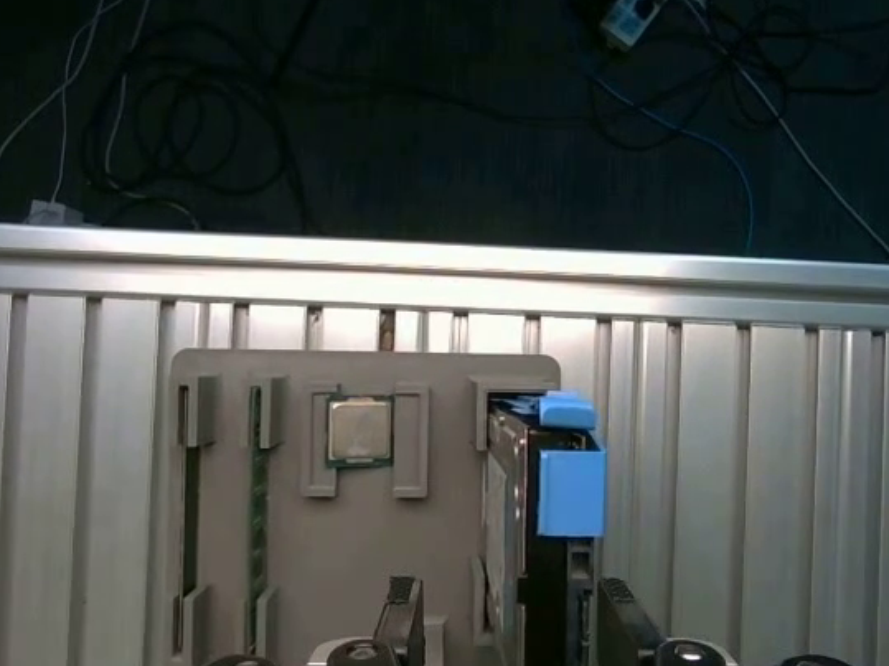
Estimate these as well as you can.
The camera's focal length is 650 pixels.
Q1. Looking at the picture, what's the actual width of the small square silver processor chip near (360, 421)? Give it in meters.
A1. The small square silver processor chip near (360, 421): about 0.032 m.

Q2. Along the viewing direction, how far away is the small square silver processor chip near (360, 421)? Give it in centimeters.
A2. 33.8 cm or so.

